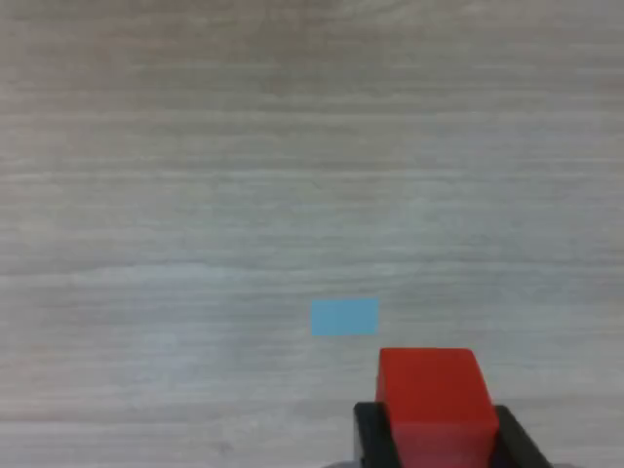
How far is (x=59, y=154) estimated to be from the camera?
0.201 metres

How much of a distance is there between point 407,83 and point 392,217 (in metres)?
0.050

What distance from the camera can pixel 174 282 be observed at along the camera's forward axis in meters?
0.231

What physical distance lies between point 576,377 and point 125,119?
0.216 m

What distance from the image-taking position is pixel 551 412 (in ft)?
0.906

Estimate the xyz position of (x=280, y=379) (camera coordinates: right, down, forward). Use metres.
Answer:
(-0.013, 0.063, 0.260)

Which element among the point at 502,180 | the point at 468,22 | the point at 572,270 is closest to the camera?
the point at 468,22

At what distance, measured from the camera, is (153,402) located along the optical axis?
0.264 meters

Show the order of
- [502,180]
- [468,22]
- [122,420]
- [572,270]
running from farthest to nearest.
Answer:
[122,420] → [572,270] → [502,180] → [468,22]

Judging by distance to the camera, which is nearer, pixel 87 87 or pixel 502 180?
pixel 87 87

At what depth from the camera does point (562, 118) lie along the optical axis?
0.661 feet

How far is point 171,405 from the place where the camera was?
0.265 metres

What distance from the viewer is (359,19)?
0.597 ft

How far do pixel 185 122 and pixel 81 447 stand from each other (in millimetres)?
169

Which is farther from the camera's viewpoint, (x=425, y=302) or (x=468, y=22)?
(x=425, y=302)

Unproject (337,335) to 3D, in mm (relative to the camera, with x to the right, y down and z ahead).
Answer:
(11, 42, 248)

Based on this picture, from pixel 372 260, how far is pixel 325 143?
0.052 m

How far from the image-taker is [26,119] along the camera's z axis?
0.639 ft

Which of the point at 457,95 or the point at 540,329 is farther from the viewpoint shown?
the point at 540,329

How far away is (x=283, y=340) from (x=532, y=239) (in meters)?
0.107

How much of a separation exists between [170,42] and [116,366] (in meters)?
0.139

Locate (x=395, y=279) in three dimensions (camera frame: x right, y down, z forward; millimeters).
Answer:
(33, 17, 234)

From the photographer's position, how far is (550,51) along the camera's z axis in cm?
18.9
